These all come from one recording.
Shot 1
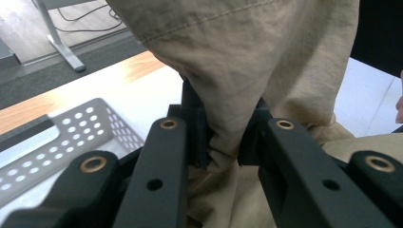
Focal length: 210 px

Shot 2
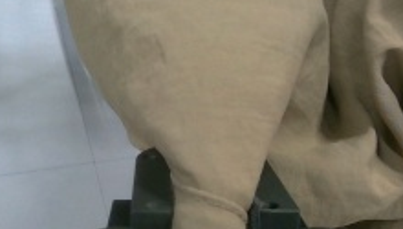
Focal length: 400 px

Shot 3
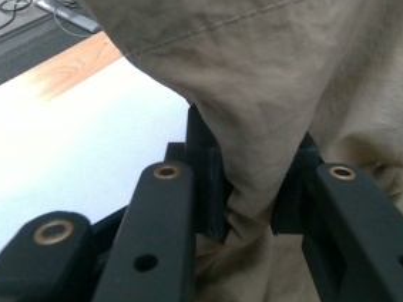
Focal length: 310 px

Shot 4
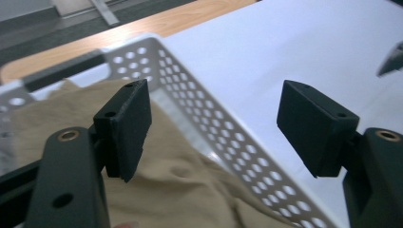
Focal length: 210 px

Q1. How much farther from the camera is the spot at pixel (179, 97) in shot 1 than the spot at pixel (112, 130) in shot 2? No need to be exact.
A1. 92 mm

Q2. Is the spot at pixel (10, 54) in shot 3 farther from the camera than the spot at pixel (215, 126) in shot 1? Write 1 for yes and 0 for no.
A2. 1

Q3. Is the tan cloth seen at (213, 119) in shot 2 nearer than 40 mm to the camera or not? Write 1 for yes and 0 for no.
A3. 0

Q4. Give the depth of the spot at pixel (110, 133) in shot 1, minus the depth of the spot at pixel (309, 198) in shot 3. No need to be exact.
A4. 226 mm

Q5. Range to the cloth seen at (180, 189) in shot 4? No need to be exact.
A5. 182 mm

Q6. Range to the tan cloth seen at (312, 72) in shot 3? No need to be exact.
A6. 76 mm

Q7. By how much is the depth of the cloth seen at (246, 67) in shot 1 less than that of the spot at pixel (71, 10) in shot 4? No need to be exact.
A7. 1345 mm

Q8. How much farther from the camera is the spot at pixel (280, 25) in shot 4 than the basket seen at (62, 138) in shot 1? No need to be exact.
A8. 156 mm

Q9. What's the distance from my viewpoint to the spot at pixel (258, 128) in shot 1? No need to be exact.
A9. 91 mm

